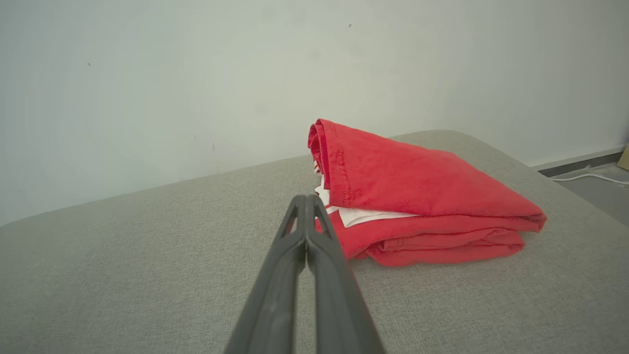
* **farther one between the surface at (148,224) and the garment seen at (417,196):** the surface at (148,224)
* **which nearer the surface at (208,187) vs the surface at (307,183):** the surface at (307,183)
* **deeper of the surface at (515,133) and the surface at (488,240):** the surface at (515,133)
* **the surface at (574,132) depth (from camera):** 68 centimetres
